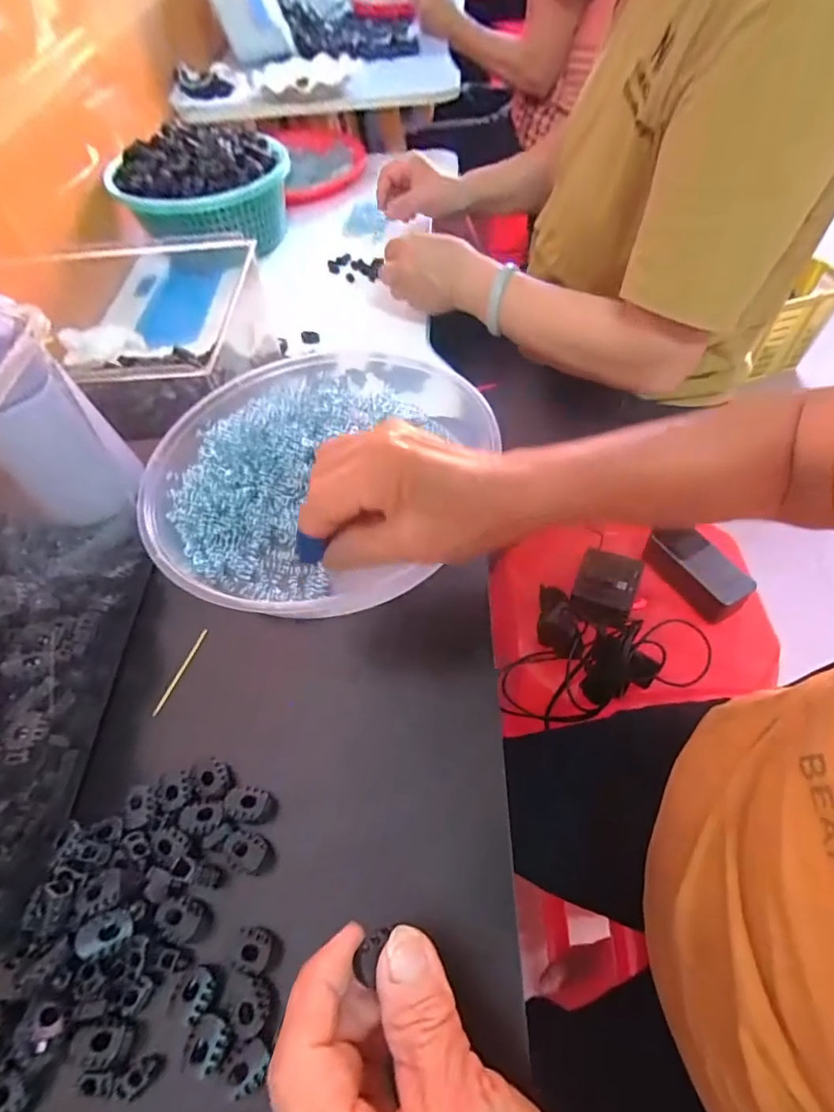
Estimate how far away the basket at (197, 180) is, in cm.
72.5
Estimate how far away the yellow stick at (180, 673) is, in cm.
31.0
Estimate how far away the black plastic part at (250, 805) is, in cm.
26.8
